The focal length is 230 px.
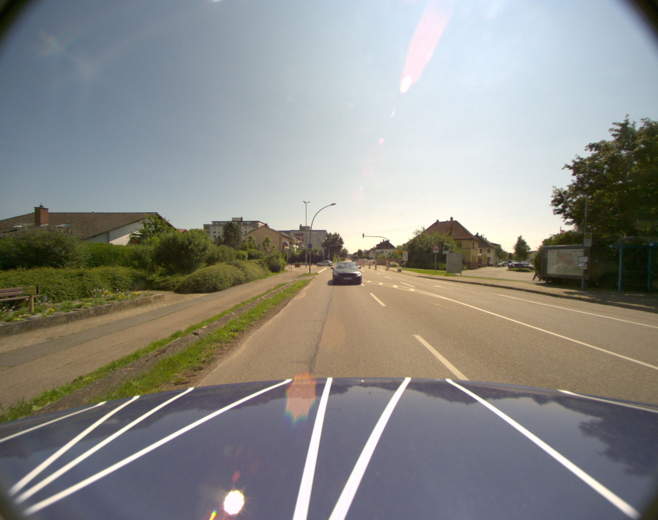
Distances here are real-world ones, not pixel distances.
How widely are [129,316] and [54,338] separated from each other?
2.21 meters

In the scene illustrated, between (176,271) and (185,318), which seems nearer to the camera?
(185,318)

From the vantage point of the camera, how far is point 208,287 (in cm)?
1234

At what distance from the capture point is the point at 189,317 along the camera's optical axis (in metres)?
7.60

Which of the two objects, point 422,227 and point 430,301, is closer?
point 430,301

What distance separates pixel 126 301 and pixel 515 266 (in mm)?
57142

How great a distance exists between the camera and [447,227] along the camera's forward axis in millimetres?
57069

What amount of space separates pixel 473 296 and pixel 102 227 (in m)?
32.1

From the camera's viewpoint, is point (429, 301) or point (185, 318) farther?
point (429, 301)

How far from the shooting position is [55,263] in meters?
12.6

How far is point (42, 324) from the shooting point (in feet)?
19.6

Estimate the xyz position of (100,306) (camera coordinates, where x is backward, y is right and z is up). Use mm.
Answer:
(-7812, -7781, -1490)

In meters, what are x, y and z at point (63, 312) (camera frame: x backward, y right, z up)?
(-6.85, -7.90, -1.49)

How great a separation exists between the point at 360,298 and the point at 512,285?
1264 cm

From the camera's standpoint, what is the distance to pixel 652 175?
10.7 metres

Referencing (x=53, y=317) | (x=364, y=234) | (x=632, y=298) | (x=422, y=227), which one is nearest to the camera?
(x=53, y=317)

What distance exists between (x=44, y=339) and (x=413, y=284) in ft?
54.6

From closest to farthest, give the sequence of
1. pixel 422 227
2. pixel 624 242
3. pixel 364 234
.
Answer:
pixel 624 242 → pixel 364 234 → pixel 422 227

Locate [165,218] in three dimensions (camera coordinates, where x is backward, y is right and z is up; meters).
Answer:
(-24.35, -17.39, 4.61)

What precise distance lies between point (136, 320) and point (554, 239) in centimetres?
2313

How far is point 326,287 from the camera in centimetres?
1417

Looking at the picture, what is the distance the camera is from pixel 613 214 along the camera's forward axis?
12.8m

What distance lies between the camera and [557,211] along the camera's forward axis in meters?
14.5
